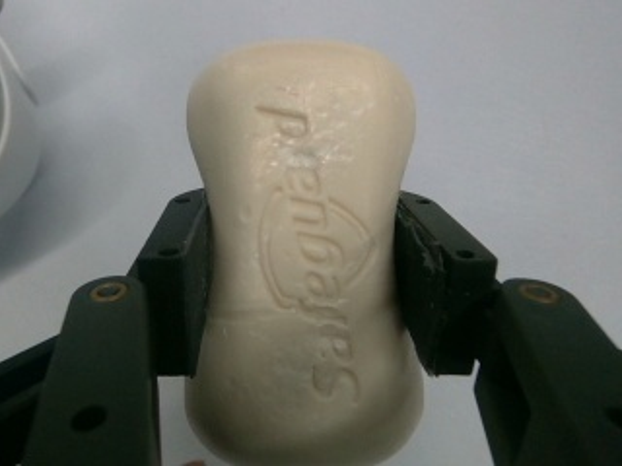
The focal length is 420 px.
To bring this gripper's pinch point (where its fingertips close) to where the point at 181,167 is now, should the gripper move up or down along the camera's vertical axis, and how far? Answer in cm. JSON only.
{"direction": "up", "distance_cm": 2.4}

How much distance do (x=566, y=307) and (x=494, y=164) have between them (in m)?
0.156

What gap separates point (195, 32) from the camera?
0.630 feet

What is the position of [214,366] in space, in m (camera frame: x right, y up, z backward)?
(-0.017, -0.024, -0.074)

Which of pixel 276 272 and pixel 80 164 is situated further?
pixel 80 164

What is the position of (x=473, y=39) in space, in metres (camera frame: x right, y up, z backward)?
(0.081, 0.097, -0.220)

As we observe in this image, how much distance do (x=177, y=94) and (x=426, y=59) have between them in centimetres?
12.2

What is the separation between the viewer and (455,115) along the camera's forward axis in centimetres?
20.9

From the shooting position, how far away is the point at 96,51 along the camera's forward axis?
18.1cm

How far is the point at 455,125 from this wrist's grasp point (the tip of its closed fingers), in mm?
133

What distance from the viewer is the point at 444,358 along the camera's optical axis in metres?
0.072

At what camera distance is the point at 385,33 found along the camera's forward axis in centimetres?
21.1

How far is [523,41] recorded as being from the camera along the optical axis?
224mm

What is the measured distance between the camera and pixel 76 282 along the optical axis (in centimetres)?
16.0

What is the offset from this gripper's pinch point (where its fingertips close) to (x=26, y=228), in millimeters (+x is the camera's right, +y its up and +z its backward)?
(-110, -3, -53)

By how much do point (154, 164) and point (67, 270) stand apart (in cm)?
5.6

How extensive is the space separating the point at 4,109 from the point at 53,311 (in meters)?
0.079

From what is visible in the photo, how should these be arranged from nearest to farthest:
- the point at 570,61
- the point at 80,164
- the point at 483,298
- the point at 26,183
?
the point at 483,298, the point at 26,183, the point at 80,164, the point at 570,61

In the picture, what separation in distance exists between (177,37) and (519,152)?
171 mm

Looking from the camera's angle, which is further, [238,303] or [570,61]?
[570,61]

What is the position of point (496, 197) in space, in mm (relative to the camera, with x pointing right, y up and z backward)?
(85, 17, -204)

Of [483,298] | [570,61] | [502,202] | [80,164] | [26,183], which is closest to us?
[483,298]

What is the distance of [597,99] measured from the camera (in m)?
0.226

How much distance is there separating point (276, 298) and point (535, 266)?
0.167m

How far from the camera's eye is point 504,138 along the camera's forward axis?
0.694 ft

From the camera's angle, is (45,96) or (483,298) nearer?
(483,298)

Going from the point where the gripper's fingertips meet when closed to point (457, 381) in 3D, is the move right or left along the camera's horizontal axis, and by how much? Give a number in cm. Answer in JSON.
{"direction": "right", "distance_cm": 6.6}
